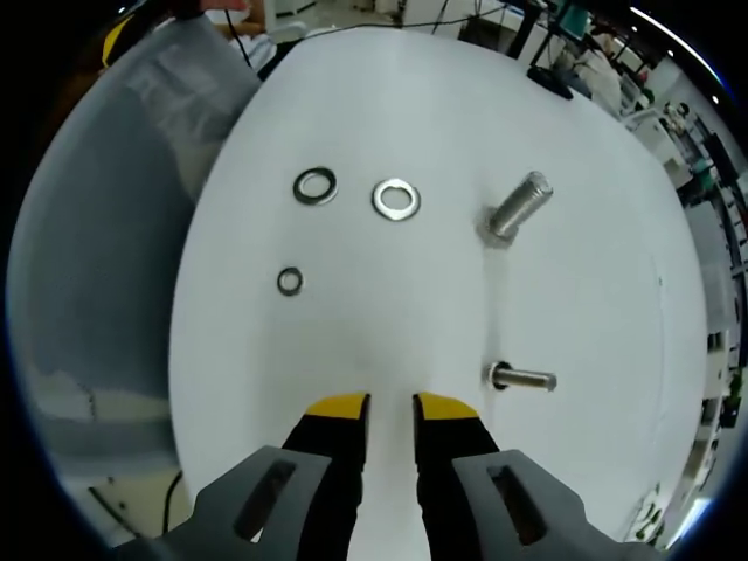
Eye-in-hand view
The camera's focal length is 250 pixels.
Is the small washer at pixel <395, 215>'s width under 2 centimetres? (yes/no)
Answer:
no
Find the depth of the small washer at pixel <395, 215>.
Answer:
0.171 metres
